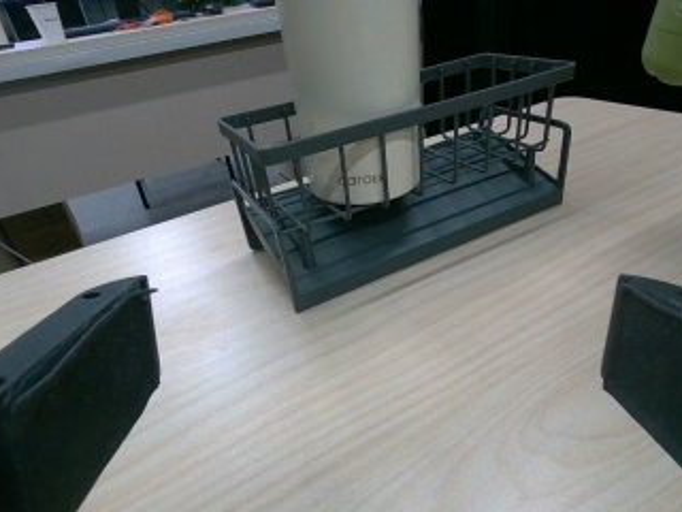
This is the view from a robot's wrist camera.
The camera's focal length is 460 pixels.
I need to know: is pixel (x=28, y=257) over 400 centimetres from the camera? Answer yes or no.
No.
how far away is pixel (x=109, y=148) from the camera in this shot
Estimated at 138.9 centimetres.
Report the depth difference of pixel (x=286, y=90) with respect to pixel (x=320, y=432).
Pixel (x=286, y=90) is 136.3 centimetres farther back.
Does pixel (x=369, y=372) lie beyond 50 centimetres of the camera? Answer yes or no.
No.
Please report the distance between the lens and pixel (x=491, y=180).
The depth is 36.4 centimetres.
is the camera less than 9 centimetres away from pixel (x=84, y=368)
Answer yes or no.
Yes.
